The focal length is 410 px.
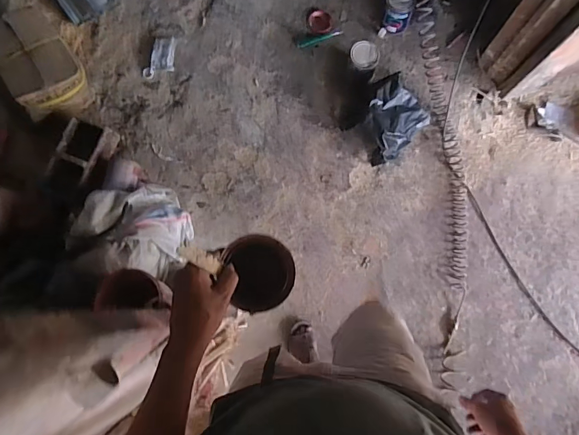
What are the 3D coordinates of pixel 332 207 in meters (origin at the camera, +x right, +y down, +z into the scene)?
(0.165, -0.037, 1.593)

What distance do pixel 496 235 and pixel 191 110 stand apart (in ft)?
4.262

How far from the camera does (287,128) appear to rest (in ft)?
5.393

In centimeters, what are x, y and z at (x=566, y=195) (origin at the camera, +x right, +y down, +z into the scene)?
(109.5, -8.6, 162.3)

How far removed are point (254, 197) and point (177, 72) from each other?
61.8cm

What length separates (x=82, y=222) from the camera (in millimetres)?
1360

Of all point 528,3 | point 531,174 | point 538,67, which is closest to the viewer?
point 528,3

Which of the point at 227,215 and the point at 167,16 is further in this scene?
the point at 167,16

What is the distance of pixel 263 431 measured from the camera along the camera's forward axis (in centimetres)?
35.0

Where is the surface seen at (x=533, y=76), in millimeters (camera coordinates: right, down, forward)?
(910, -528, 1535)

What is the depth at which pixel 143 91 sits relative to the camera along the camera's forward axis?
5.566ft

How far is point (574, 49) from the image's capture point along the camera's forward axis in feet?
4.406

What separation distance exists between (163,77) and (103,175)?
480 millimetres

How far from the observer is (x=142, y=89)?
5.576ft

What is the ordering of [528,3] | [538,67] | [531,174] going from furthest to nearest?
[531,174], [538,67], [528,3]

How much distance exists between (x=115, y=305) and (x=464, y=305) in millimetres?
1206

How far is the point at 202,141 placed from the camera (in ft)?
5.389

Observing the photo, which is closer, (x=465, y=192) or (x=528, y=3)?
(x=528, y=3)

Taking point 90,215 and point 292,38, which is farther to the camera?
point 292,38

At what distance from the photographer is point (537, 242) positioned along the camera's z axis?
1582 mm

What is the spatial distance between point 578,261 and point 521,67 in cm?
76.3

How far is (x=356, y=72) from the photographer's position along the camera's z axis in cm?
160.8

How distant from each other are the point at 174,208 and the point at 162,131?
1.212 ft
